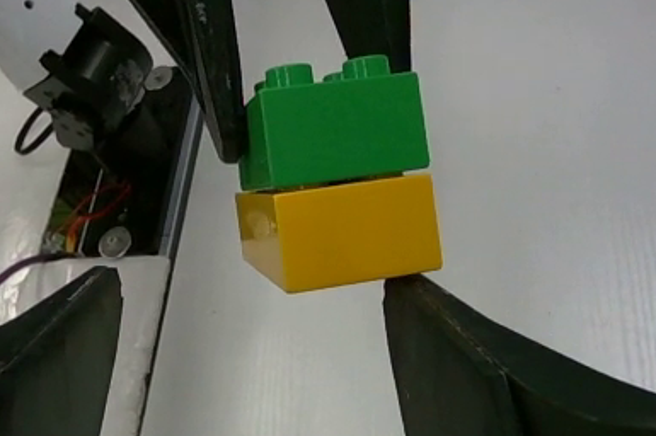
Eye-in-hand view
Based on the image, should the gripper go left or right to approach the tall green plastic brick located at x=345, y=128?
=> Right.
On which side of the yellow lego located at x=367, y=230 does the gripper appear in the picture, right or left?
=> Left.
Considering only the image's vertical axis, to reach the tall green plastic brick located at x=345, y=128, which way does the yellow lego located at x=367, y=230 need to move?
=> Up.
